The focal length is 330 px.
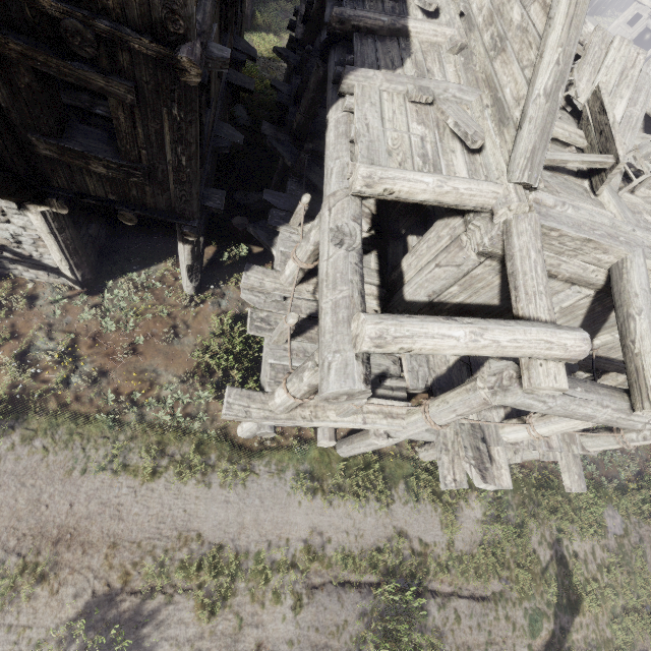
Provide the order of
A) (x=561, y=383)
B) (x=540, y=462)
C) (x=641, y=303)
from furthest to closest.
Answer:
(x=540, y=462) → (x=641, y=303) → (x=561, y=383)

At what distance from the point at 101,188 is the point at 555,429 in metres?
8.56

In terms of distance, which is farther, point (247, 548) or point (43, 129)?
point (247, 548)

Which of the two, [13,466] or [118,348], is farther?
[118,348]

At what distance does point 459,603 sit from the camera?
745 centimetres

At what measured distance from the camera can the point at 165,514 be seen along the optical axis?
6.15m

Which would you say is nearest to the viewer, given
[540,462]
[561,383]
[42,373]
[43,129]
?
[561,383]

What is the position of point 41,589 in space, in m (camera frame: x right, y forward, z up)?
(-4.65, 5.32, -4.32)

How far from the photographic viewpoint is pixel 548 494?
9.55 m

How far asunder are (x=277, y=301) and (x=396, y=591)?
6.77m

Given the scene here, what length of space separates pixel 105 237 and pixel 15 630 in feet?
24.3

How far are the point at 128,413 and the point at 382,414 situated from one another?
5253 mm

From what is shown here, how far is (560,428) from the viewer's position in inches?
219

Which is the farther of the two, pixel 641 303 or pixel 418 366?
pixel 418 366

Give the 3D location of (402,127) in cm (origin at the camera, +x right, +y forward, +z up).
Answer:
(119, 504, 306)

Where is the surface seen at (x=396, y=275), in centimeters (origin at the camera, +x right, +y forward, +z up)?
(146, 673, 104)

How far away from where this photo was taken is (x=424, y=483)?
827 centimetres

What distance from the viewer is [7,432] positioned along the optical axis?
5984mm

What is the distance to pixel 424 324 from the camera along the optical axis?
3.32 m

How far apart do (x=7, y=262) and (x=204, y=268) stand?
384 centimetres

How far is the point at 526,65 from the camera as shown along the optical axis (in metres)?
4.71

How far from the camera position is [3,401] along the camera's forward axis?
6.20 meters

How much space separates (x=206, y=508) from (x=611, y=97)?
1111cm
